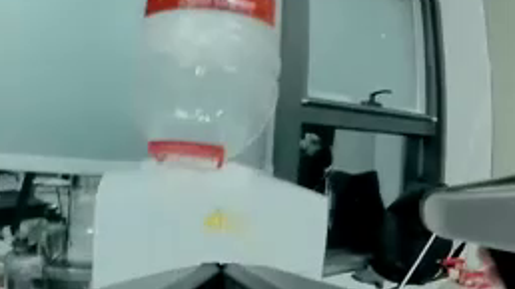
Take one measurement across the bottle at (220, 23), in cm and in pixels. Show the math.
True size ≈ 19.7 cm
Edges: (141, 21), (279, 26)
Size in pixels = √((279 - 141)² + (26 - 21)²) = 138 px
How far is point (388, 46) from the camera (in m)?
1.309
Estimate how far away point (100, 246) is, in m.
0.292
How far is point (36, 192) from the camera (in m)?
0.883
